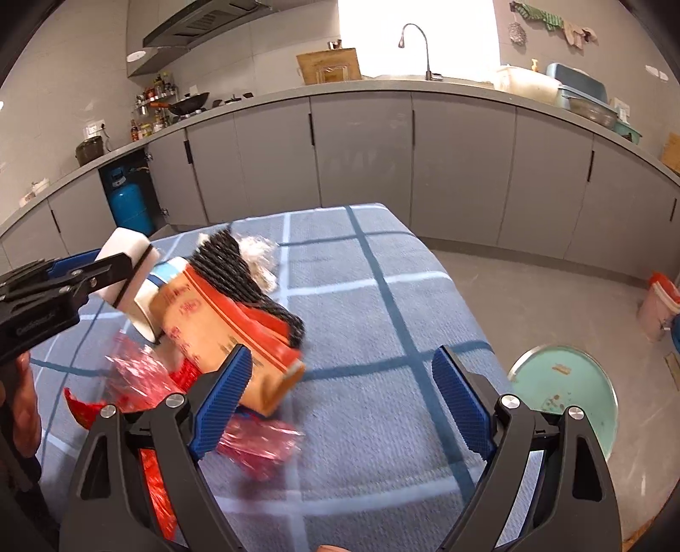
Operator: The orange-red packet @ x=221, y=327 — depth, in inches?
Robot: 6.2
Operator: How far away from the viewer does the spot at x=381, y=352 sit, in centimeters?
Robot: 20.8
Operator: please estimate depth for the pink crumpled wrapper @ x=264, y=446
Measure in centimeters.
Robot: 14.5
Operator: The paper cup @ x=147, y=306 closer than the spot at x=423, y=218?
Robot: yes
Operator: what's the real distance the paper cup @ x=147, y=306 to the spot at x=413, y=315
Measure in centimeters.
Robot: 25.0
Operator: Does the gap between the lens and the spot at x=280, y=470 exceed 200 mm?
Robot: no
